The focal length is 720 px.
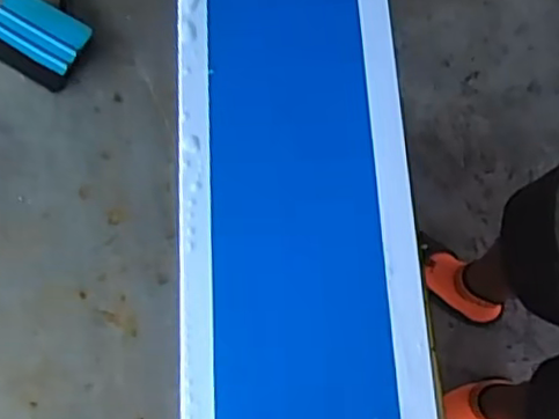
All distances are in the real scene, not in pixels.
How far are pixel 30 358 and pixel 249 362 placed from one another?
0.18 meters

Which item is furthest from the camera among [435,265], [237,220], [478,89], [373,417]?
[478,89]

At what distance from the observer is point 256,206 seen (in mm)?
647

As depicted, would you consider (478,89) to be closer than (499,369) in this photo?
No

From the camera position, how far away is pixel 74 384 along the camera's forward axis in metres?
0.57

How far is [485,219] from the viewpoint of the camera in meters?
1.41

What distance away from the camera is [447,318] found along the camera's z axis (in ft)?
4.46

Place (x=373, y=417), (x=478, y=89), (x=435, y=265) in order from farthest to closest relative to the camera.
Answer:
(x=478, y=89) > (x=435, y=265) > (x=373, y=417)

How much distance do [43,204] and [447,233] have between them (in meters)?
0.94

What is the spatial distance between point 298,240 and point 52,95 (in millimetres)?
259

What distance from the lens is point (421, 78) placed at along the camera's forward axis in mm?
1529

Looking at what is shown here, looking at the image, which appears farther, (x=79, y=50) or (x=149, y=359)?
(x=79, y=50)

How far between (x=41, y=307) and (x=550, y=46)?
4.280 feet

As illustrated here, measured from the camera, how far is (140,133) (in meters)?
0.65

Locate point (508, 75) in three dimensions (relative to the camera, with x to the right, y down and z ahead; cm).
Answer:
(48.2, -28.1, 152.2)

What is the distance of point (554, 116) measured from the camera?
1482mm

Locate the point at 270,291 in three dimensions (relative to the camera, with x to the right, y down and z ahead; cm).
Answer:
(-0.8, 7.0, 61.2)

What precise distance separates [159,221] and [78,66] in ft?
0.56

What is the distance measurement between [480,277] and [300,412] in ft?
2.44

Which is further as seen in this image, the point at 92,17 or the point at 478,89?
the point at 478,89

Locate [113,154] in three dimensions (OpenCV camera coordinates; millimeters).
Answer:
(-147, -49, 635)

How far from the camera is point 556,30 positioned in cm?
156.8

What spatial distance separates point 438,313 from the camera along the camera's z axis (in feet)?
4.45
